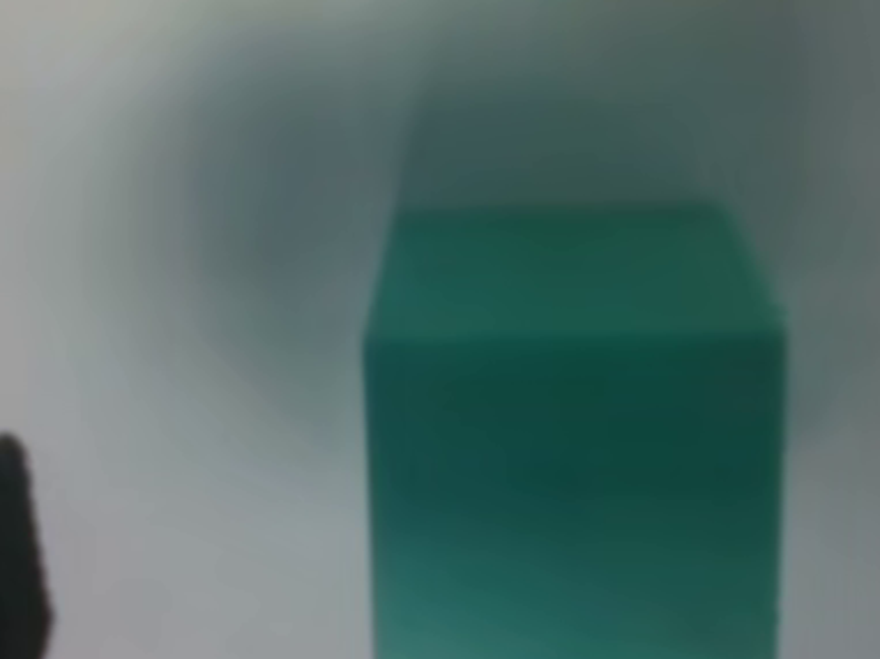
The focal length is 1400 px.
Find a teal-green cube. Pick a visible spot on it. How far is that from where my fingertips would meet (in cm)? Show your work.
Where the fingertips would meet: pixel (503, 482), depth ≈ 12.0 cm
Teal-green cube: pixel (574, 367), depth ≈ 13.1 cm
Forward = object depth − fingertip depth = 13.1 − 12.0 = 1.1 cm
Right of the fingertips ≈ 0.7 cm
Down from the fingertips ≈ -0.8 cm
Total distance = √(forward² + right² + down²) = √(1.1² + 0.7² + (-0.8)²) = 1.5 cm
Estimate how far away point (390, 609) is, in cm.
13.5
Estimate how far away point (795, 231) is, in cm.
16.5
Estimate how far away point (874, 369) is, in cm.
16.8
